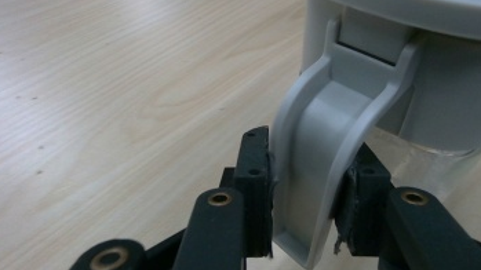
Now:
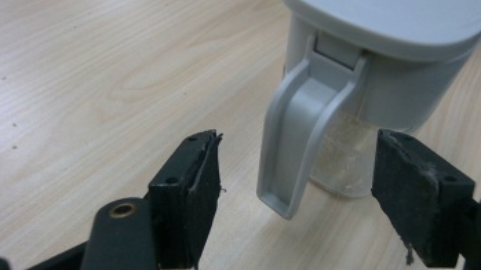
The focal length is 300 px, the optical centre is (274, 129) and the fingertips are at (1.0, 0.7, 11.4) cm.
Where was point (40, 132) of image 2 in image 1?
[67, 155]
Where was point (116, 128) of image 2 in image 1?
[147, 149]
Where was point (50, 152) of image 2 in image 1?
[76, 177]
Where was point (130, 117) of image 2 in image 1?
[162, 137]
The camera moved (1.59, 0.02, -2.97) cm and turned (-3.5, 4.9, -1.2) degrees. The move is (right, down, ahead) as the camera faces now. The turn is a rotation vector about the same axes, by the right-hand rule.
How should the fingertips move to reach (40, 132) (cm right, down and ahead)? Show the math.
In image 1: (67, 155)
Lens distortion: small
Corrected for the turn = (67, 155) rotated by (3.5, -4.9, 1.2) degrees = (27, 133)
Parallax in x = 27 - 40 = -13 px
Pixels from centre = 27 - 274 = -247 px
Depth = (focal length · move right - pixels from centre · move ahead) / parallax = (300 · 1.59 - (-247) · (-2.97)) / (-13) = (477 - 733.59) / (-13) = -256.59 / (-13) = 19.7 cm
Right of the camera ≈ -15.5 cm
Down from the camera ≈ 0.2 cm
Offset = (right, down, depth) - fingertips = (-15.5, 0.2, 19.7) - (1.0, 0.7, 11.4) = (-16.5, -0.5, 8.3) cm
If I closed now, would that point be between the fingertips? no
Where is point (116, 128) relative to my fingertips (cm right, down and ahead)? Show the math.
In image 1: (147, 149)
Lens distortion: small
Corrected for the turn = (147, 149) rotated by (3.5, -4.9, 1.2) degrees = (116, 128)
Parallax in x = 116 - 116 = 0 px, too small to triangulate
Depth ≈ 20.3 cm
Right of the camera = (x - centre x) · depth / focal length = (116 - 274) · 20.3 / 300 = -10.7 cm
Down from the camera = (y - centre y) · depth / focal length = (128 - 129) · 20.3 / 300 = -0.1 cm
Offset = (right, down, depth) - fingertips = (-10.7, -0.1, 20.3) - (1.0, 0.7, 11.4) = (-11.7, -0.8, 8.9) cm
If I closed now, would that point be between the fingertips? no
